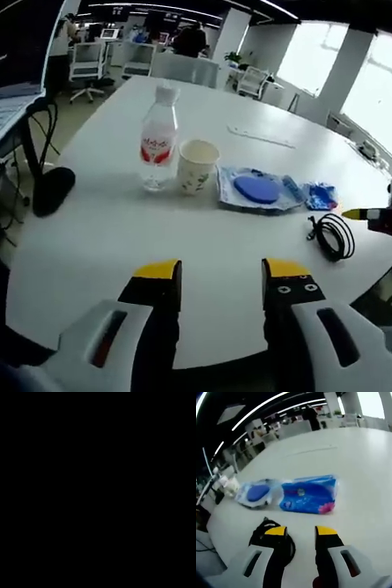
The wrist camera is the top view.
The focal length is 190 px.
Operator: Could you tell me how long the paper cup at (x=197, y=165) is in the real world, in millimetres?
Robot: Approx. 95 millimetres.
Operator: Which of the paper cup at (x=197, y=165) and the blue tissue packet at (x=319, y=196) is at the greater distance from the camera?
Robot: The blue tissue packet.
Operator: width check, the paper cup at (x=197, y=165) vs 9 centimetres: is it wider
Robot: Nope.
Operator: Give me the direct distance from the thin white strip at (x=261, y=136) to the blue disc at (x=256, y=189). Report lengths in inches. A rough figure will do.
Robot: Approx. 13 inches.
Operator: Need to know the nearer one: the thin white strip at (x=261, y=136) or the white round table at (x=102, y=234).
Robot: The white round table.
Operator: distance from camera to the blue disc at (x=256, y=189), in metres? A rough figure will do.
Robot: Approx. 0.38 metres.
